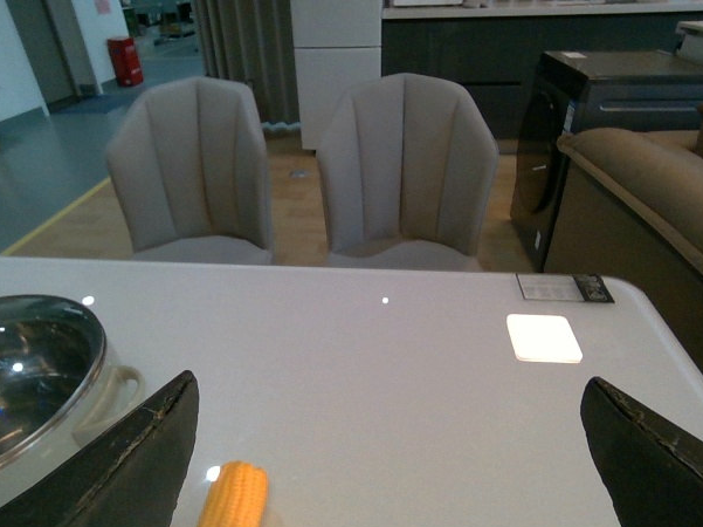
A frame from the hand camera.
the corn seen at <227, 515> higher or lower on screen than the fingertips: Lower.
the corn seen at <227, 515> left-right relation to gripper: Left.
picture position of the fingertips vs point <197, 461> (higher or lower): Higher.
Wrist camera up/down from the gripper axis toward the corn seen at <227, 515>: Down.
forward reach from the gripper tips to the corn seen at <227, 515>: 154 millimetres.
